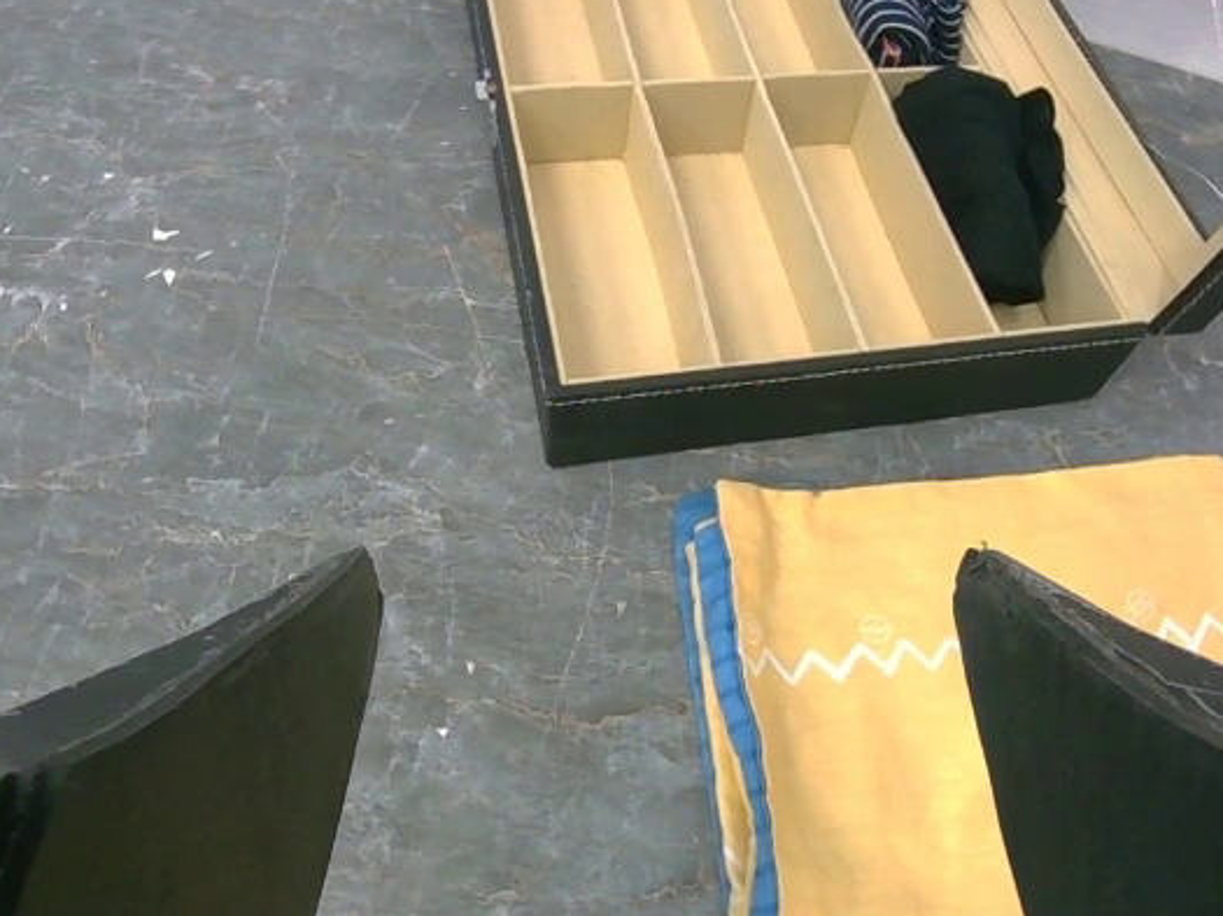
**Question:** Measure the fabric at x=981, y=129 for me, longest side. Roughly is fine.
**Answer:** 90 mm

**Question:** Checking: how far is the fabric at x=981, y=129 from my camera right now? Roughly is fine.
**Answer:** 435 mm

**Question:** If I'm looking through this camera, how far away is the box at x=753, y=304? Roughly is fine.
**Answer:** 449 mm

